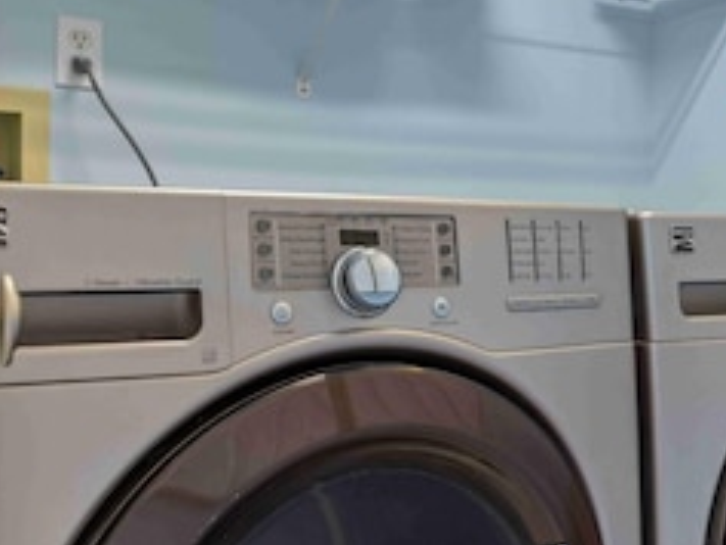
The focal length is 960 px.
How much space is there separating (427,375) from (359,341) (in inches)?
2.8

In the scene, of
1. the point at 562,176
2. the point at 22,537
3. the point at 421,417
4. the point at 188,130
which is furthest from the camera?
the point at 562,176

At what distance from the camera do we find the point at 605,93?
7.02ft

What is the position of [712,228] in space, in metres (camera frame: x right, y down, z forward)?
(0.43, -0.05, 1.13)

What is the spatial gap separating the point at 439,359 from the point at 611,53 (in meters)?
1.44

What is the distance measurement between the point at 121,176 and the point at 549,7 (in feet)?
3.23

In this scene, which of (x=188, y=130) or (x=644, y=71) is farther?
(x=644, y=71)

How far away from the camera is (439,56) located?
1.96m

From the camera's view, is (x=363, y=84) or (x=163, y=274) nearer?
(x=163, y=274)

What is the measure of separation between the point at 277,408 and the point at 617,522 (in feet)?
1.38

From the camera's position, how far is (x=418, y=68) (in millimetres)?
1937

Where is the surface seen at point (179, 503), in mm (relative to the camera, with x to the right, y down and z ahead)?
(-136, 178, 782)

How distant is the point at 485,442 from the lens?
92cm

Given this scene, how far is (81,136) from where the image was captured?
5.50 ft

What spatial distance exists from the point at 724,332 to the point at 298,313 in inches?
21.3

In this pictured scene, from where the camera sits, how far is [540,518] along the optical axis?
3.12 feet

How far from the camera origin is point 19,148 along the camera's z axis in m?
1.63

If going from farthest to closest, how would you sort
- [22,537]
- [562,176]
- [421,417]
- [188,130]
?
[562,176] > [188,130] > [421,417] > [22,537]

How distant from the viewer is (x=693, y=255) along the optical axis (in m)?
1.10

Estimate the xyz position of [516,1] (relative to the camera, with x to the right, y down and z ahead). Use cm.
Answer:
(34, -59, 203)

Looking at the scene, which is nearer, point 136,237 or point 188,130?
point 136,237

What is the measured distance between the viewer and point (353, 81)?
6.18 feet

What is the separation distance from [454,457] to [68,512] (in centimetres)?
33
